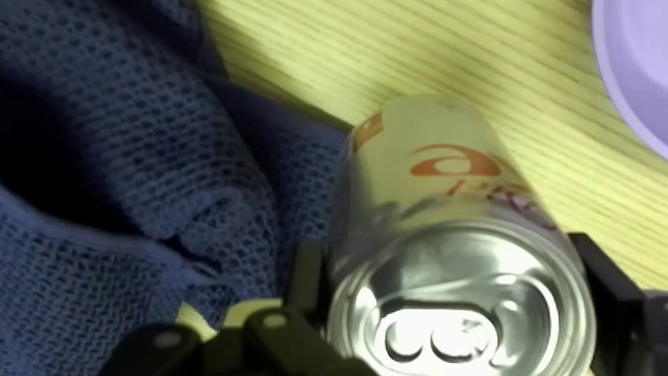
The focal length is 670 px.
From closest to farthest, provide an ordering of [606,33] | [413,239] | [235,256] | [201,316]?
1. [413,239]
2. [606,33]
3. [235,256]
4. [201,316]

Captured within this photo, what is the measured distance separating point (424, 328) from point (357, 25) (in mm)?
138

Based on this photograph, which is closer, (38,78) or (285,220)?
(38,78)

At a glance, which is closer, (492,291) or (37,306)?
(492,291)

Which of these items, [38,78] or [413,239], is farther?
[38,78]

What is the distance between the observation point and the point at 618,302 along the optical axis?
134 mm

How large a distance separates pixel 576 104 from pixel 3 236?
0.664 ft

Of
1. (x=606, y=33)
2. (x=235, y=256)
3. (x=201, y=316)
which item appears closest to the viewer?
(x=606, y=33)

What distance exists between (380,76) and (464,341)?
0.133m

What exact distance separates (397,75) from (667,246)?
121mm

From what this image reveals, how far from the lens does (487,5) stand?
0.237m

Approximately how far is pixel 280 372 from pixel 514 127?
0.169m

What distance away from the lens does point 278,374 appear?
4.26 inches

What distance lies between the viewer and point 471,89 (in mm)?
247

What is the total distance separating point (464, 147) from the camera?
0.168 metres

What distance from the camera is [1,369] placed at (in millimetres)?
281

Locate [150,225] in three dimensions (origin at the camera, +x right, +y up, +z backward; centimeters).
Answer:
(-6.4, -1.3, -23.0)

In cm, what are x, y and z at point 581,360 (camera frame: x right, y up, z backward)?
(5.0, -3.5, -13.7)

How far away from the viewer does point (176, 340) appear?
4.48 inches

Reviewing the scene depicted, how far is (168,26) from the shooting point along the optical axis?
0.236m

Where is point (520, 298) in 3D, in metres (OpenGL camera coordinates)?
(0.038, -0.023, -0.137)

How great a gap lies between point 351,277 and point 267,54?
13.6 centimetres

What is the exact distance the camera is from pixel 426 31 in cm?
24.2
